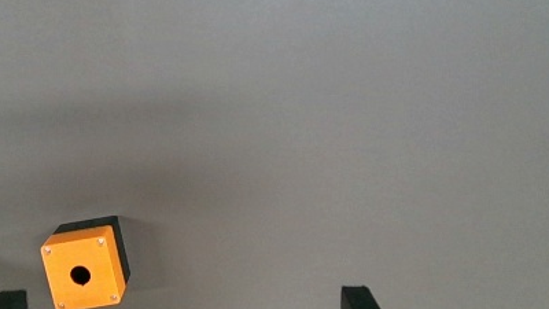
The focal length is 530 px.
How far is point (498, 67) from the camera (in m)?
0.580
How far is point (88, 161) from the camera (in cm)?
60.8
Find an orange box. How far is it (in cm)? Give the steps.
Location: (84, 254)
Edge pixels: (78, 221), (92, 306)
Apparent size = sqrt((92 - 78)^2 + (306 - 221)^2) = 86 px
Physical size: about 9.5 cm
Depth = focal length * physical size / apparent size = 530 * 9.5 / 86 = 58.5 cm
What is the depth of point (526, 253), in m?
0.611
